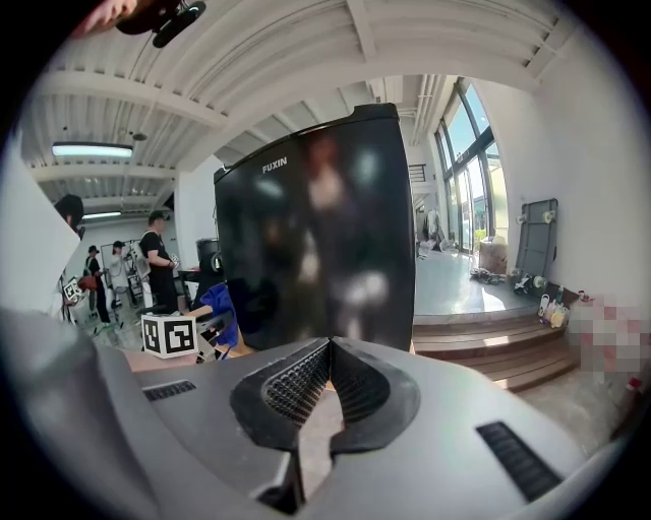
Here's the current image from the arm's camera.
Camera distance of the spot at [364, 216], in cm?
Maybe 20.8 cm.
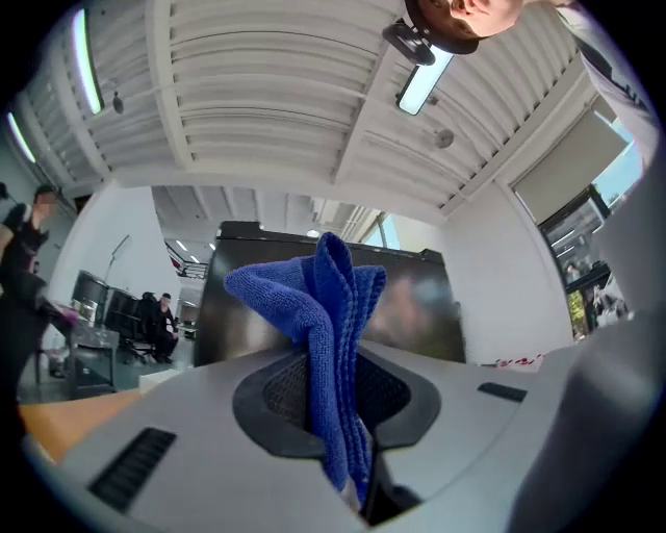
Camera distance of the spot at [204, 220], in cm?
Maybe 574.3 cm.
